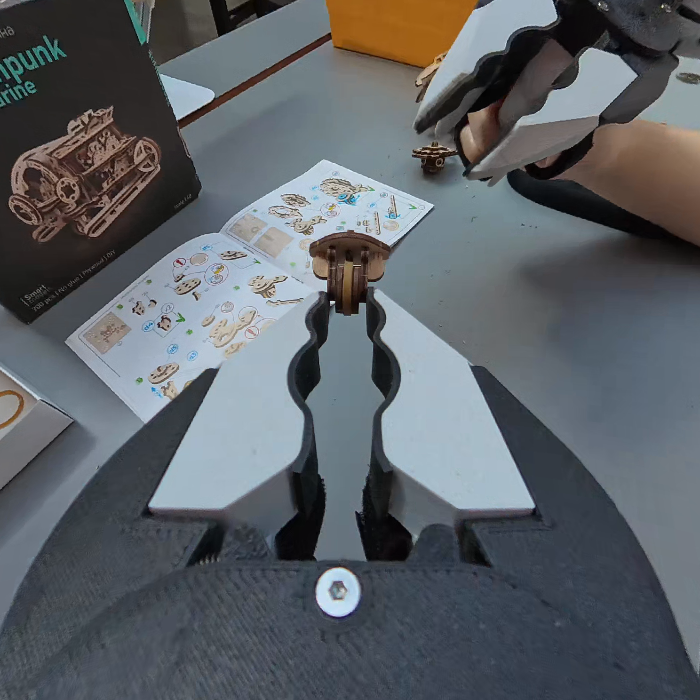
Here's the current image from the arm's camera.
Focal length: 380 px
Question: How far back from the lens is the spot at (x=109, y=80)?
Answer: Depth: 10.3 in.

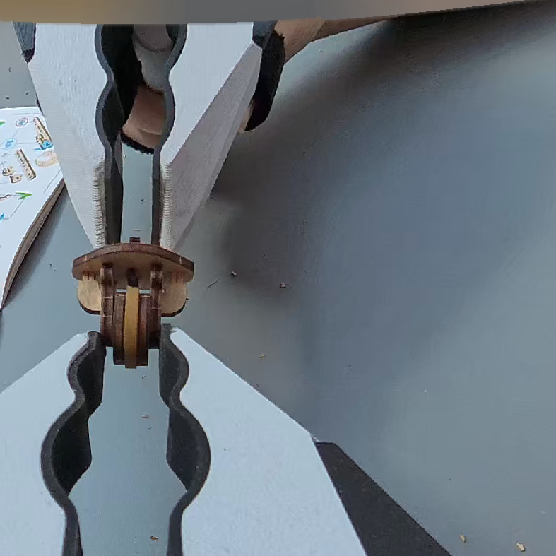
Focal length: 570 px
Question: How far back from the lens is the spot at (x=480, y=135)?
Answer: Depth: 11.5 in.

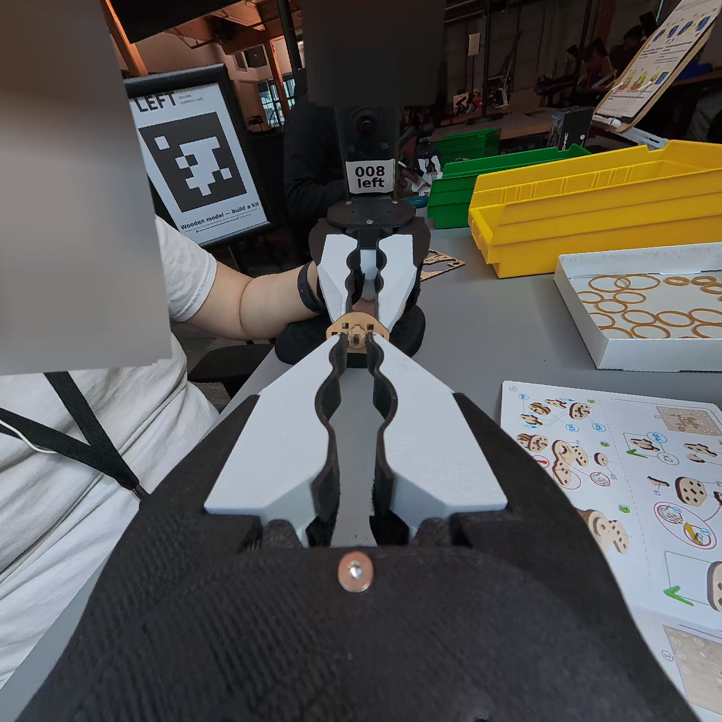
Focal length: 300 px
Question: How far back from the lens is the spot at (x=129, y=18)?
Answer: Depth: 155.4 in.

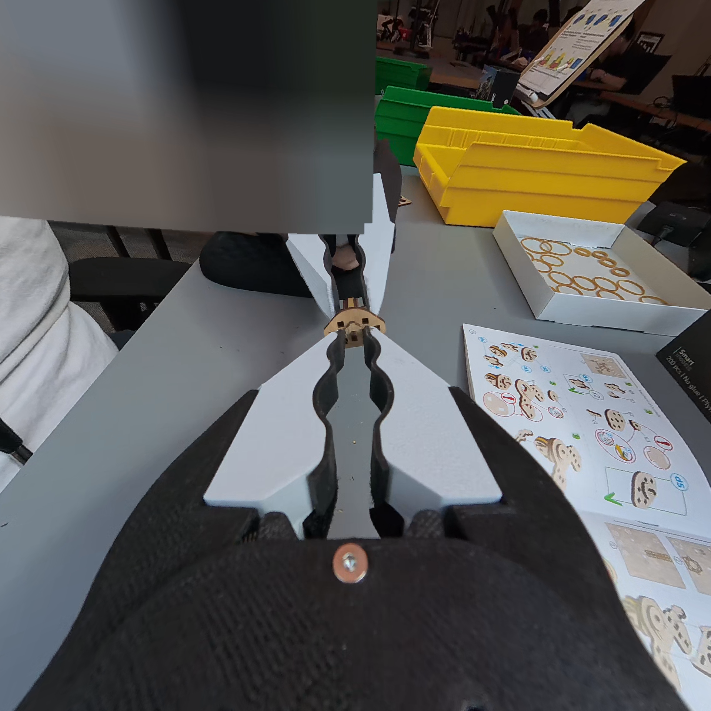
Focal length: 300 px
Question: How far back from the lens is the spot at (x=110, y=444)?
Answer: Depth: 7.1 in.

